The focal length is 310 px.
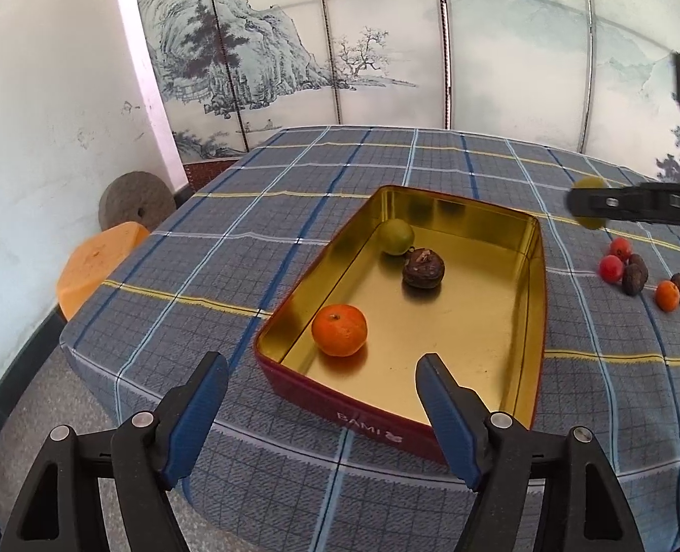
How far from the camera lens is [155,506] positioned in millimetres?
41

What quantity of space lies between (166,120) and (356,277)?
170.6 centimetres

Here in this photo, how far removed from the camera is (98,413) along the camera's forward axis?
792 mm

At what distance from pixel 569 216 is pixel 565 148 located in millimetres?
718

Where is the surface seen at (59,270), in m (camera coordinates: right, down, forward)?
(-1.336, -0.024, 1.041)

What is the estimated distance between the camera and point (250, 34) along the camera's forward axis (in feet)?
3.256

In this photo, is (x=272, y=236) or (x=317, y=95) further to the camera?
(x=317, y=95)

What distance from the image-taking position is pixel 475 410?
0.077 meters

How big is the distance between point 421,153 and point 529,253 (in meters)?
0.315

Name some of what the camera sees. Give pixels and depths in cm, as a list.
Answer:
- green fruit (396, 235): 29.5 cm
- stone disc (137, 201): 134.9 cm
- orange stool (94, 267): 65.0 cm
- dark brown fruit (423, 268): 26.6 cm

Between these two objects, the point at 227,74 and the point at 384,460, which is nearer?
the point at 384,460

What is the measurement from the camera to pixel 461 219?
0.312 m

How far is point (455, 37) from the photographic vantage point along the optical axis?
0.694m

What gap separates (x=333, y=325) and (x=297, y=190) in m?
0.287

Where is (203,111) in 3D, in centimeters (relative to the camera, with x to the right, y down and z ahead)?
(-68.4, -84.2, 132.0)

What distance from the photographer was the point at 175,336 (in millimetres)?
260

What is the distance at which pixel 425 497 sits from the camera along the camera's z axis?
0.150 m

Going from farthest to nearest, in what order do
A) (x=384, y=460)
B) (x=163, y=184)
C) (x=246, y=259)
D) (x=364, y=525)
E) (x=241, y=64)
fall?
(x=163, y=184), (x=241, y=64), (x=246, y=259), (x=384, y=460), (x=364, y=525)
